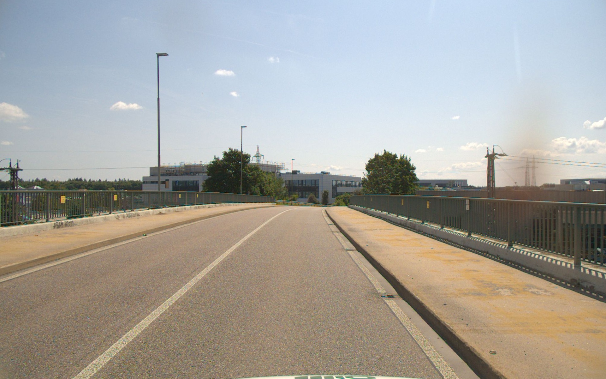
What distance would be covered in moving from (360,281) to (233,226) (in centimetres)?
1279

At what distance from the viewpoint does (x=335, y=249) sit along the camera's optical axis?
13.2m

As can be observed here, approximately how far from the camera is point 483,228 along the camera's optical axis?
1189 centimetres

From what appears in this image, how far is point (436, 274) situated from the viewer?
8326 millimetres

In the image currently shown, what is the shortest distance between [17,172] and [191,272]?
139ft

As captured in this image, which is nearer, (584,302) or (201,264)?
(584,302)

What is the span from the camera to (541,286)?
726 centimetres

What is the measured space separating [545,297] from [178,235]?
39.6ft

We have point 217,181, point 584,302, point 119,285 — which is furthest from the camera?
point 217,181

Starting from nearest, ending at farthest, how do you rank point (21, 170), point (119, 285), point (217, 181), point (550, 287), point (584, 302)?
point (584, 302) < point (550, 287) < point (119, 285) < point (21, 170) < point (217, 181)

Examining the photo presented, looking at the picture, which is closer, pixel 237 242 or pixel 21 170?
pixel 237 242

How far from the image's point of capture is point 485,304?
6176 mm

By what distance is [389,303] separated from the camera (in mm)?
6864

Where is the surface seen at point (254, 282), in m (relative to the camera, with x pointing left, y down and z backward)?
(0.86, 1.48, -8.25)

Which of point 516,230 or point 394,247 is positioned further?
point 394,247

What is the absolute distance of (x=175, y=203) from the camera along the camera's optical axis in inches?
1194

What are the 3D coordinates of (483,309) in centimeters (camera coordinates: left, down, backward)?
(-203, 135, -589)

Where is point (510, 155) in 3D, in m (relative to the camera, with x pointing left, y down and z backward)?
(-17.73, -2.59, -44.60)

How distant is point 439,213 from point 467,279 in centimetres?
788

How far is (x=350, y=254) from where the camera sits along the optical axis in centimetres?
1215

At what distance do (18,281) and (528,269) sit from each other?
8300 mm

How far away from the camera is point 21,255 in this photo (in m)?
9.93

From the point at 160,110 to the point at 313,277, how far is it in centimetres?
2190
